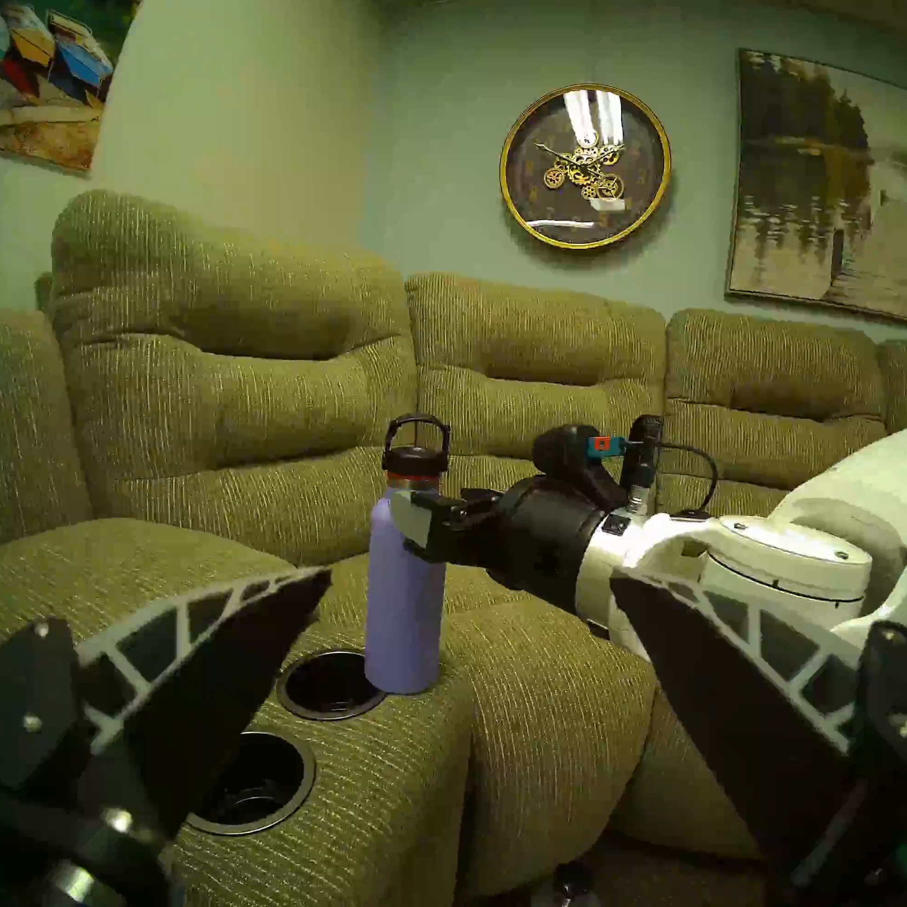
Q: A robot reported the round clock as the more distant object compared with the black cap at (402, 460). Was that report accurate?
A: yes
Q: Would it be correct to say the black cap at (402, 460) sits farther from the lens than the round clock?
A: no
Q: If the arm adds an item to the right end of the row formed by the round clock and the black cap at (402, 460), which one does it go next to, the black cap at (402, 460) or the round clock?
A: the round clock
Q: Numbering the items starting from the image's right edge, which gets number 1, the black cap at (402, 460) or the round clock?
A: the round clock
